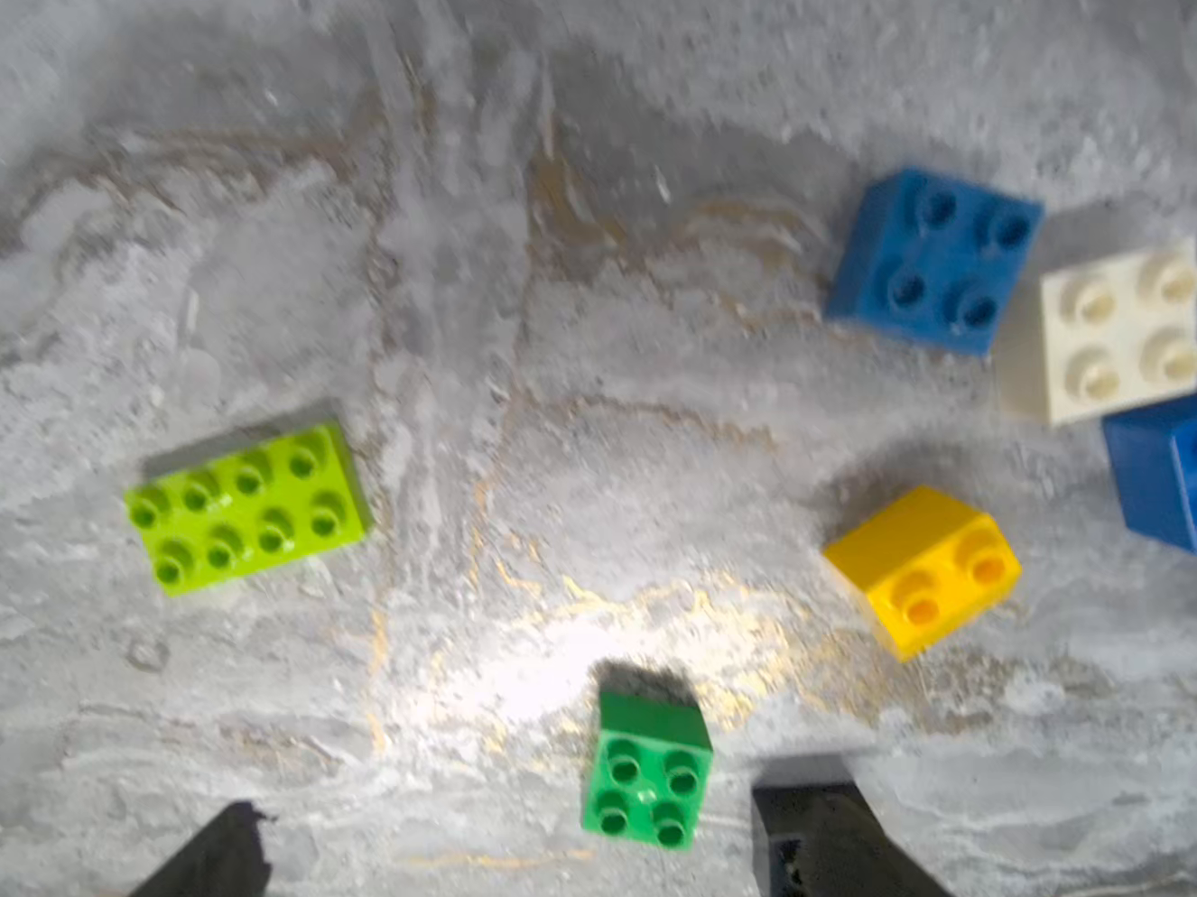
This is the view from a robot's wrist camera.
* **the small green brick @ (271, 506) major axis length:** 6.5 centimeters
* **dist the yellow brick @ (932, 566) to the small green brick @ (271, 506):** 17.0 centimeters
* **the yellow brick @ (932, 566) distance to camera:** 14.2 centimeters
